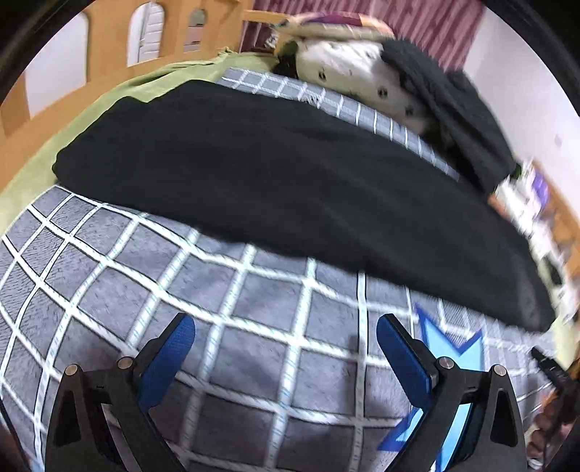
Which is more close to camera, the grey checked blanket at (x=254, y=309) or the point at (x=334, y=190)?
Of the grey checked blanket at (x=254, y=309) and the point at (x=334, y=190), the one in front from the camera's view is the grey checked blanket at (x=254, y=309).
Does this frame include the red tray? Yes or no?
No
